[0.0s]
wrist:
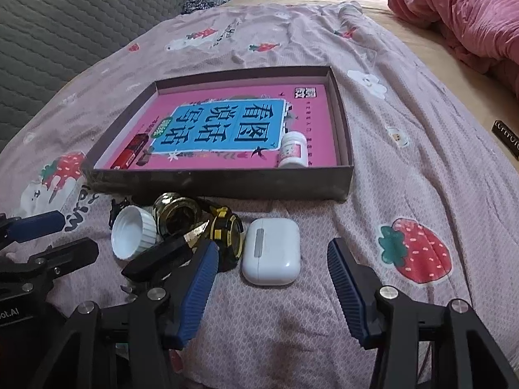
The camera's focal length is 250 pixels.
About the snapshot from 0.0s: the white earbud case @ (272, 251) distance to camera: 182 mm
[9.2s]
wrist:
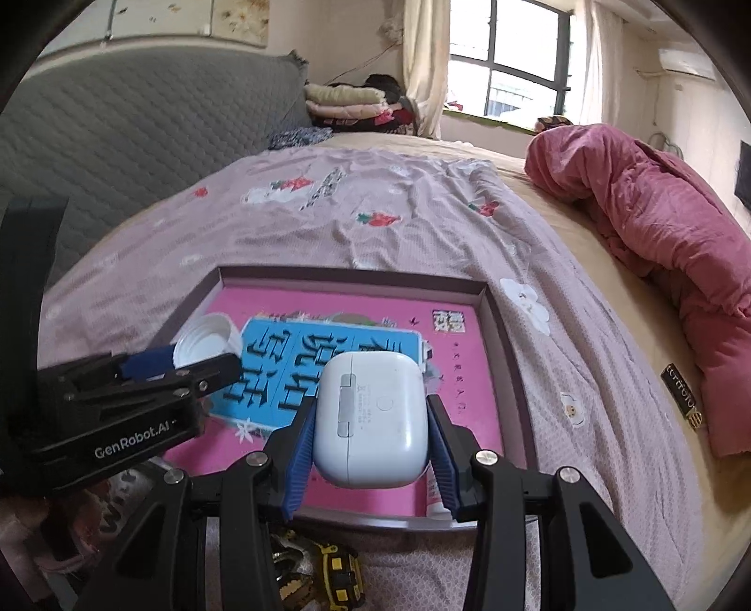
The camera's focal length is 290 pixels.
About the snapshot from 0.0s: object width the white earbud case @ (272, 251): 43 mm
